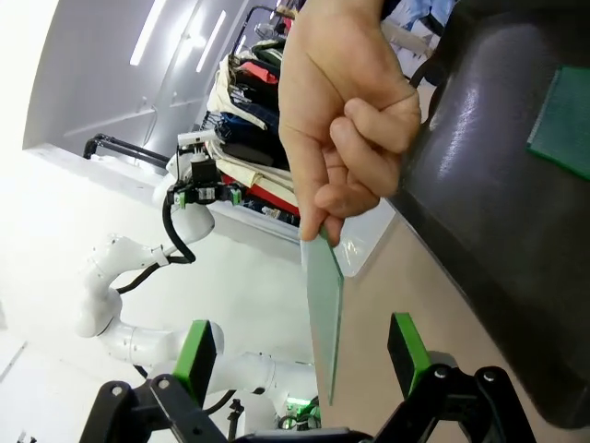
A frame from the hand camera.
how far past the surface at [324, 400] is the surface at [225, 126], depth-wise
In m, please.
1.21 meters

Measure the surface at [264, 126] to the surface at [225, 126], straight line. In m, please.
0.24 meters

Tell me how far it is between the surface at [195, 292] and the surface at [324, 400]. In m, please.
1.57 meters

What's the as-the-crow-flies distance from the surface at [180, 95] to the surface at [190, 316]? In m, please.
3.80 meters

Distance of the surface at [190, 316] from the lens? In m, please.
2.04 meters

